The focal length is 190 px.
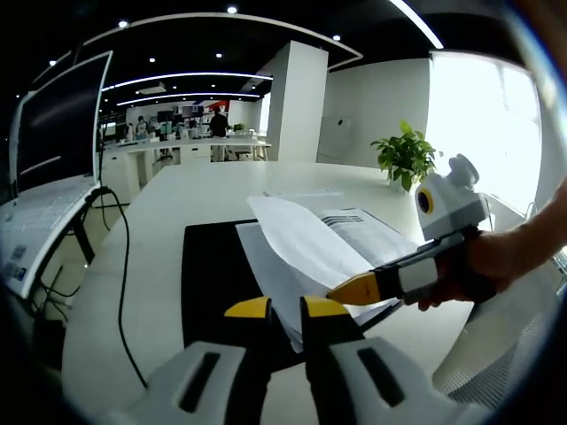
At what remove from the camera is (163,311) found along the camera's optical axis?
175 mm

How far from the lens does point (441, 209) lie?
125 mm

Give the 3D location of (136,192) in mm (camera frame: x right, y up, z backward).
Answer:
(-2194, 288, -2091)

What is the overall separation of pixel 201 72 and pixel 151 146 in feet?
10.402

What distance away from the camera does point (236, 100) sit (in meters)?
5.636

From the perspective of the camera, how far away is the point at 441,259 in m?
0.106

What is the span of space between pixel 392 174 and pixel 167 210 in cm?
95.3

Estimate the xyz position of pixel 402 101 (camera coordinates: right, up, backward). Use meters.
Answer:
(1.763, 1.673, -2.032)

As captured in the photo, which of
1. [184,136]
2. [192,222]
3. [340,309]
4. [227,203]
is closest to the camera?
[340,309]

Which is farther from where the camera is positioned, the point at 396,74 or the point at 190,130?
the point at 190,130

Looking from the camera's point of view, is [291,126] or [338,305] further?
[291,126]

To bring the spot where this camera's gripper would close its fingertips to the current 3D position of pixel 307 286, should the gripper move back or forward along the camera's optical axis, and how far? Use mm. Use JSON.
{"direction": "forward", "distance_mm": 132}

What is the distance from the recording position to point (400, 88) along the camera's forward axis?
1.984 meters

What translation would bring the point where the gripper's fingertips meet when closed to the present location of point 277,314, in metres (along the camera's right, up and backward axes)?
(-0.013, -0.067, -0.087)

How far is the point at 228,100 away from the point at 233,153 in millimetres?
3143

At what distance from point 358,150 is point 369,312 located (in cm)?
323.3

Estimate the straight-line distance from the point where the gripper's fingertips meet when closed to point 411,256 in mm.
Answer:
114

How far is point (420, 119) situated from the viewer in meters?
1.847

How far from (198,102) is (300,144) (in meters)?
4.737

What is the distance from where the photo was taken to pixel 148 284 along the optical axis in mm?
205

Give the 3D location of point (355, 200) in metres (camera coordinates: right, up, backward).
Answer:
(0.247, 0.041, -0.626)

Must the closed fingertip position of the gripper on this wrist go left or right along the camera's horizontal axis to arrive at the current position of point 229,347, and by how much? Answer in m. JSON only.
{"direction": "left", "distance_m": 0.025}

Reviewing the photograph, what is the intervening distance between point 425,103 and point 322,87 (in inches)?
67.80

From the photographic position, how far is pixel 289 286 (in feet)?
0.815

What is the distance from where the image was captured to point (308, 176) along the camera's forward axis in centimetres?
86.4

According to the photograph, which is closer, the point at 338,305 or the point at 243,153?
the point at 338,305

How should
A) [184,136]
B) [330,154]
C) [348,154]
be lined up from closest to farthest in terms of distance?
[184,136] < [348,154] < [330,154]
